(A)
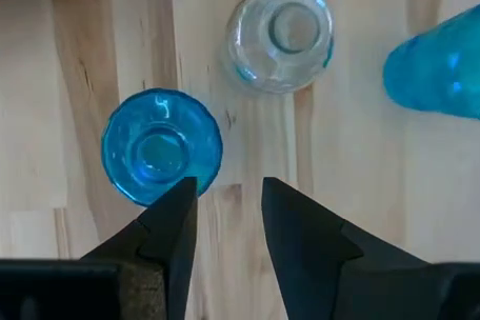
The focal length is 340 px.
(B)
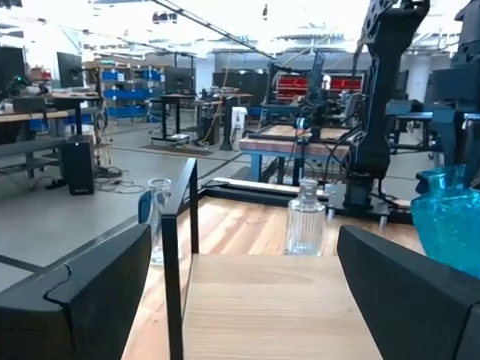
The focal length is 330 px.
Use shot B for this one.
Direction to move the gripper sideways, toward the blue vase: right.
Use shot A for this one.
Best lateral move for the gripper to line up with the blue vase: right.
